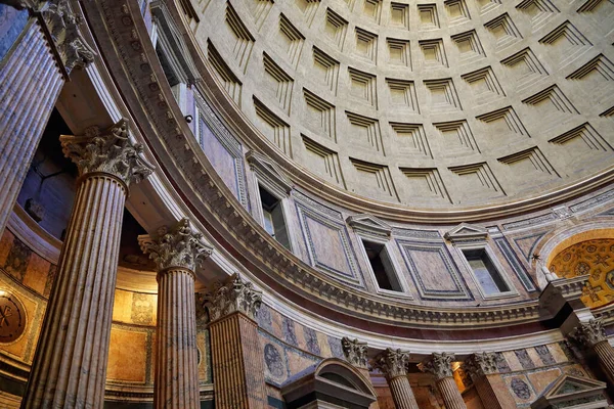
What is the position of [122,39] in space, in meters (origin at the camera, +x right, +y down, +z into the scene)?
(-3.09, -2.76, 7.47)

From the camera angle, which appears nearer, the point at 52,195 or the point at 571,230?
the point at 52,195

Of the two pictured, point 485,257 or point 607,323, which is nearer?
point 607,323

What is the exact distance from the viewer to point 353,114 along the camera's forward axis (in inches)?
872

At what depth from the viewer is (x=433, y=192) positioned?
863 inches

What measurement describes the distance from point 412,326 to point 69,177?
36.3 feet

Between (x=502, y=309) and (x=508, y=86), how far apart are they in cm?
1337

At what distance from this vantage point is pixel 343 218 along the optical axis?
57.6 ft

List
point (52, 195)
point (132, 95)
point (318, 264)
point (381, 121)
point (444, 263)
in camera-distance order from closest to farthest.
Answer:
point (132, 95), point (52, 195), point (318, 264), point (444, 263), point (381, 121)

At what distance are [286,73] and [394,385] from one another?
1325 centimetres

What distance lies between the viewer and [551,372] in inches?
590

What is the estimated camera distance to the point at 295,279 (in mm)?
12109

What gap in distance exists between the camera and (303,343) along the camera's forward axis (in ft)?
37.0

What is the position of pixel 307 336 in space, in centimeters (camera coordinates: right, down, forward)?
(1, 343, 1158)

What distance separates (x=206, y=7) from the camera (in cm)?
1554

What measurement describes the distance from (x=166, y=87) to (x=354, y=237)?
10380 millimetres

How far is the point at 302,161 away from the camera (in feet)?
59.0

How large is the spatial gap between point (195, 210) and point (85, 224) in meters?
3.65

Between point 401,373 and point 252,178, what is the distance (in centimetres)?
740

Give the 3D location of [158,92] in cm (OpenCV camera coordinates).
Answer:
(-274, -206, 822)

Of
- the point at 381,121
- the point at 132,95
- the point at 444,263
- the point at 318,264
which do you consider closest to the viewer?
the point at 132,95

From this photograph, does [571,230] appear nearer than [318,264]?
No

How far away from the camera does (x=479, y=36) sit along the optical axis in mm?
24750
